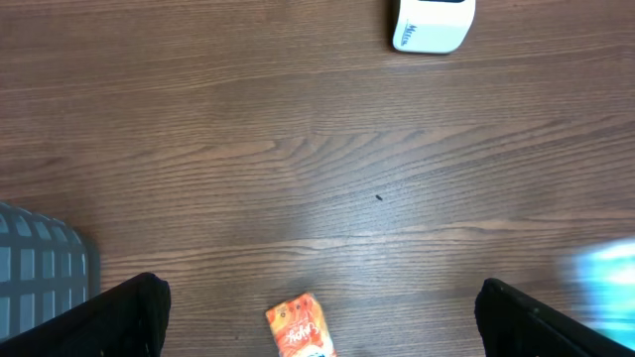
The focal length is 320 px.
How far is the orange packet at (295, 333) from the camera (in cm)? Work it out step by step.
Real size: about 5.1 cm
Edges: (276, 340), (325, 323)
Size in the image = sqrt((325 - 276)^2 + (340 - 323)^2) = 52 px
Distance = focal length * real size / size in the image = 320 * 5.1 / 52 = 31.4 cm
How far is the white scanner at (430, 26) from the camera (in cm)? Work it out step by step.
Real size: about 8.7 cm
Edges: (396, 26), (469, 26)
Size in the image = 469 - 396 = 73 px
Distance = focal length * real size / size in the image = 320 * 8.7 / 73 = 38.1 cm
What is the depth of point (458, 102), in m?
0.416
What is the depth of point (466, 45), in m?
0.437
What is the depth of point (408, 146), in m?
0.399
